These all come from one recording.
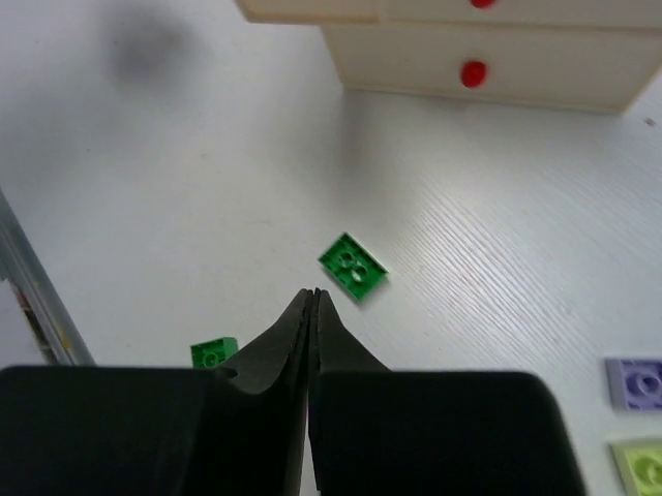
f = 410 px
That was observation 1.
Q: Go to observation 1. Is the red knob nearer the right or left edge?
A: Right
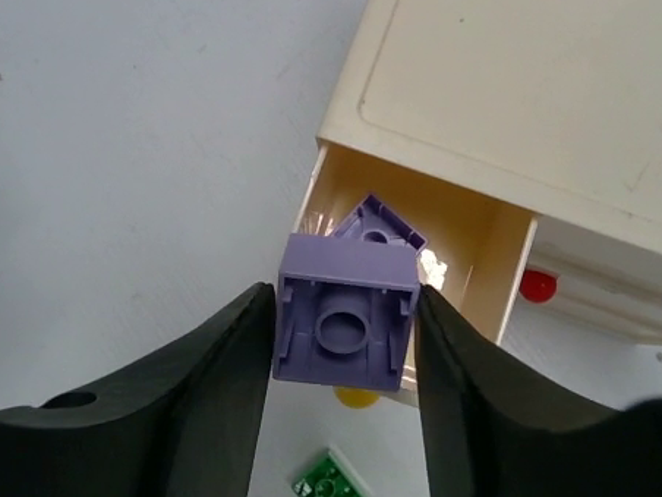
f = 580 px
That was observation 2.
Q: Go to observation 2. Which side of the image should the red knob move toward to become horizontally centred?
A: Left
